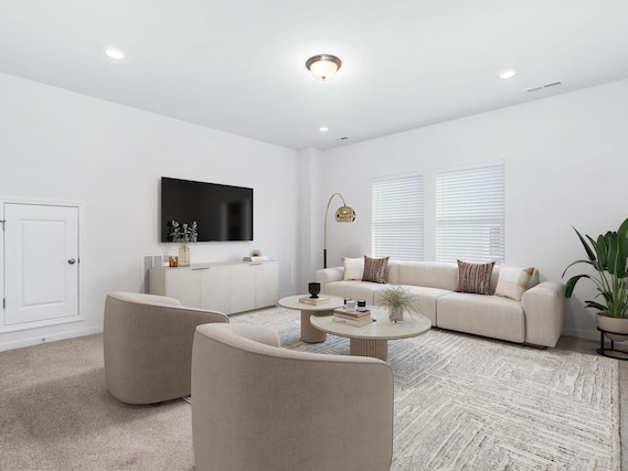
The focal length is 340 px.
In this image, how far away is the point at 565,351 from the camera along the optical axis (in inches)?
133

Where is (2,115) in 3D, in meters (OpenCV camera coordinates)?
(-3.11, -1.20, 3.41)

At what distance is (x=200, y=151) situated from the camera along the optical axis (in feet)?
16.5

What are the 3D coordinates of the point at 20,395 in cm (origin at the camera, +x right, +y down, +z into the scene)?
(-211, 115, 245)

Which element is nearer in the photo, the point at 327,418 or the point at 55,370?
the point at 327,418

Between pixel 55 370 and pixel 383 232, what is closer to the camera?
pixel 55 370

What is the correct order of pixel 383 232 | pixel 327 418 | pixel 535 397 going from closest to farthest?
pixel 327 418 → pixel 535 397 → pixel 383 232

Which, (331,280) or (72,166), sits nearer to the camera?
(72,166)

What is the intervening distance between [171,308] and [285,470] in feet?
4.58

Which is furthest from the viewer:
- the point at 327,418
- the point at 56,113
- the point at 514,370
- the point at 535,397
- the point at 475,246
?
the point at 475,246

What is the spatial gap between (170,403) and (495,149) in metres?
4.60

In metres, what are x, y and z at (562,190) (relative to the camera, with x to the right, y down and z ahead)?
(2.89, -0.53, 3.99)

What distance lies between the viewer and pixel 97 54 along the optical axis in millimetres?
3059

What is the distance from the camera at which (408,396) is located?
2.43 m

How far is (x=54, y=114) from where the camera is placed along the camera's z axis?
12.2 feet

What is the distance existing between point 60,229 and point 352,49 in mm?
3572

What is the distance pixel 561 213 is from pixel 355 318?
2933 millimetres

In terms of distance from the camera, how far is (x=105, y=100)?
4.09m

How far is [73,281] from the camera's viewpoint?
3.84 metres

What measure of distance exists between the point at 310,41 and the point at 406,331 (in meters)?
2.50

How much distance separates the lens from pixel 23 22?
8.56 ft

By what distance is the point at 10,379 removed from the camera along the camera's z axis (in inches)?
107

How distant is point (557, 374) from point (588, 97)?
10.0ft
